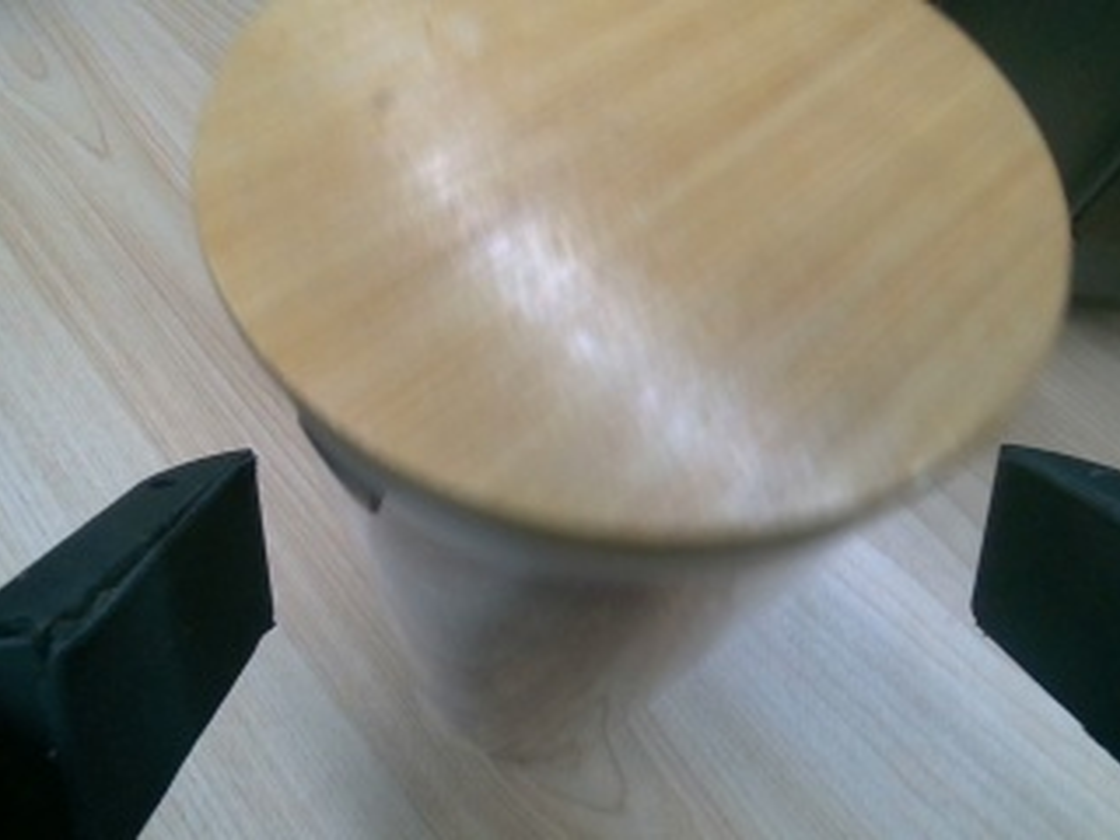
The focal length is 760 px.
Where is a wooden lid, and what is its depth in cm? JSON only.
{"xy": [638, 246], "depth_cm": 5.5}
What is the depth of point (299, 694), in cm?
18.2
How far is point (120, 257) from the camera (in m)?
0.239
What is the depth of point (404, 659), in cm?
18.7
